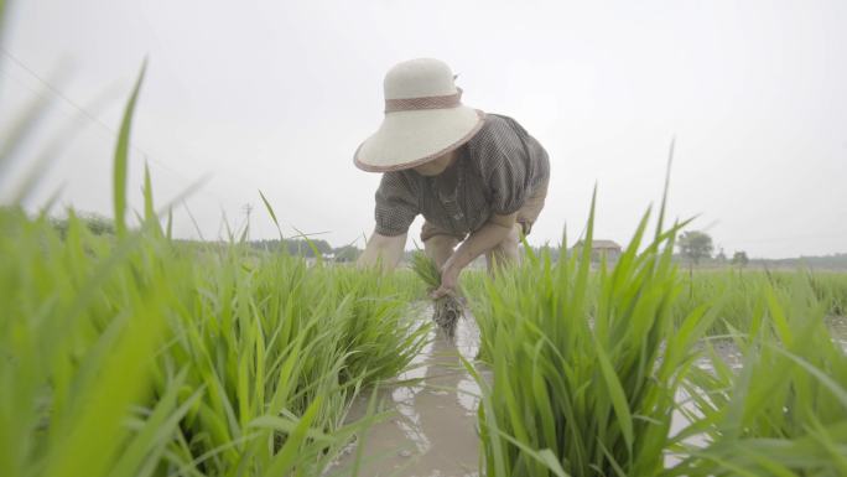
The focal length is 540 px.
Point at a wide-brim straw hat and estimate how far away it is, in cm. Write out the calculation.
Position in the image: (419, 118)
Endpoints: (370, 171), (453, 76)
Size in the image = sqrt((453 - 370)^2 + (171 - 76)^2) = 126 px
Actual size ≈ 33.2 cm
Depth = focal length * actual size / size in the image = 540 * 33.2 / 126 = 142.3 cm
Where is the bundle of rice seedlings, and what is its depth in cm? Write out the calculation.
Position in the image: (442, 304)
Endpoints: (419, 250), (455, 332)
Size in the image = sqrt((455 - 419)^2 + (332 - 250)^2) = 90 px
Actual size ≈ 28.6 cm
Depth = focal length * actual size / size in the image = 540 * 28.6 / 90 = 171.6 cm
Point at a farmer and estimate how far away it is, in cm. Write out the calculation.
Position in the image: (448, 175)
Endpoints: (401, 63), (490, 269)
Size in the image = sqrt((490 - 401)^2 + (269 - 63)^2) = 224 px
Actual size ≈ 68.5 cm
Depth = focal length * actual size / size in the image = 540 * 68.5 / 224 = 165.1 cm
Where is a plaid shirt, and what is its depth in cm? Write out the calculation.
Position in the image: (467, 182)
Endpoints: (377, 222), (544, 150)
Size in the image = sqrt((544 - 377)^2 + (222 - 150)^2) = 182 px
Actual size ≈ 57.9 cm
Depth = focal length * actual size / size in the image = 540 * 57.9 / 182 = 171.8 cm
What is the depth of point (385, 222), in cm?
173.2
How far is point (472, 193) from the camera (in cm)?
173.2
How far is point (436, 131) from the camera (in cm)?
136.2
